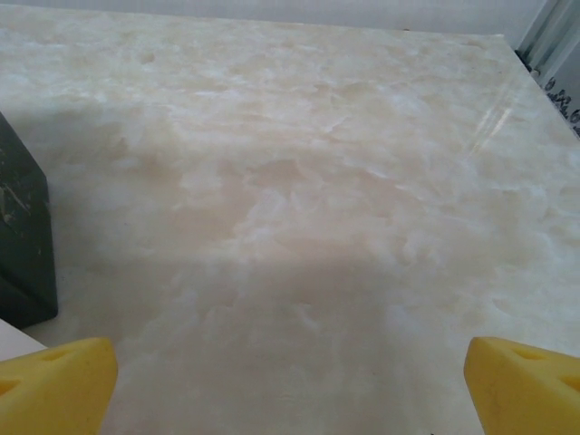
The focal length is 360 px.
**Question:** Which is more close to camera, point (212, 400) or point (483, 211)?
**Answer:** Point (212, 400) is nearer.

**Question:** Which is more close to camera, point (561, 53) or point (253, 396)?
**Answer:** Point (253, 396) is nearer.

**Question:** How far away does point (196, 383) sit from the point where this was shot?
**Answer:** I'd estimate 6.6 inches.

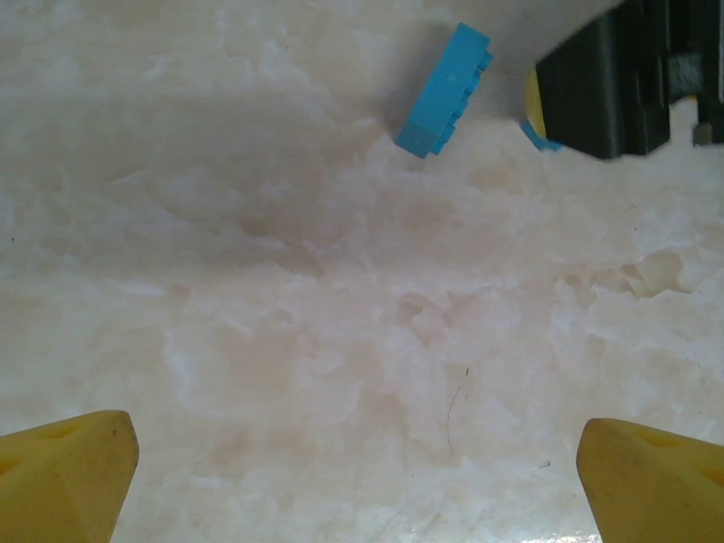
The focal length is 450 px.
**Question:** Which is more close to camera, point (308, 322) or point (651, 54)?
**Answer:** Point (651, 54) is nearer.

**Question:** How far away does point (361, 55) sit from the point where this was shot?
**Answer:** I'd estimate 10.1 inches.

